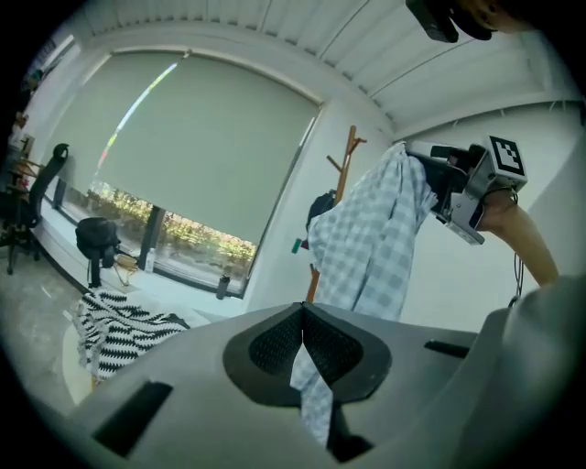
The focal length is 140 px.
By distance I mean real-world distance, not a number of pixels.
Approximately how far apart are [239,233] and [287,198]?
18.15 inches

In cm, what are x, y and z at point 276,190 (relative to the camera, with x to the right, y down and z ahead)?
(-18.0, -37.5, 112.4)

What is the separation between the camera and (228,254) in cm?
111.0

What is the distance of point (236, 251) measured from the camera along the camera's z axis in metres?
1.130

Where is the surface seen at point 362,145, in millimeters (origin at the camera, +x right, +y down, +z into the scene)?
(676, -941, 1231)

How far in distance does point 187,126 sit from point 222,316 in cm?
148.4

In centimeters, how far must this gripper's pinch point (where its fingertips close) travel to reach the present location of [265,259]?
86.8

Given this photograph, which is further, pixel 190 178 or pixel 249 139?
pixel 249 139

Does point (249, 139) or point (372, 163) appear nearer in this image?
point (249, 139)

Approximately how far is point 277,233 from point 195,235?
707 millimetres

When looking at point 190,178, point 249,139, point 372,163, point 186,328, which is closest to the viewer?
point 186,328

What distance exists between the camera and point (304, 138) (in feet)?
3.846

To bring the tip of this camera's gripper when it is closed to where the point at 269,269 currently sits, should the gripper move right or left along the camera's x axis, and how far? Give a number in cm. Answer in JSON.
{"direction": "left", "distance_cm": 20.5}

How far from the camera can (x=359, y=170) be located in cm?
122.4

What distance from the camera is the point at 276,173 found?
1.113 m

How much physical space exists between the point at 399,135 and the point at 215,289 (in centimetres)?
262.0

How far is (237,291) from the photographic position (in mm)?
1134

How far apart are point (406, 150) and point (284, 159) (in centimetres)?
113.4

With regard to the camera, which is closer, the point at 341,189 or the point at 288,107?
the point at 341,189

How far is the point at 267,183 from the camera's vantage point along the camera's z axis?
1.090 m

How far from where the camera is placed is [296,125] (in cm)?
113.0

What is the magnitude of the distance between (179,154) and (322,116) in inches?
49.87

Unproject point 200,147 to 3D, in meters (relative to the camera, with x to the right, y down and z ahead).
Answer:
(-0.749, -0.682, 0.842)

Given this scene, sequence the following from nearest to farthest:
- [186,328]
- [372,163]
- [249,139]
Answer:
[186,328], [249,139], [372,163]

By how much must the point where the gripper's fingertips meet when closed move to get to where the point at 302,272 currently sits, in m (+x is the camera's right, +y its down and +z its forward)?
(0.031, 0.240, 0.944)

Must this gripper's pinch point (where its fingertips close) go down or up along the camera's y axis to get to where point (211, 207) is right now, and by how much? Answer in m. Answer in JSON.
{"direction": "up", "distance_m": 0.257}

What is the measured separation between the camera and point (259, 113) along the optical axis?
981mm
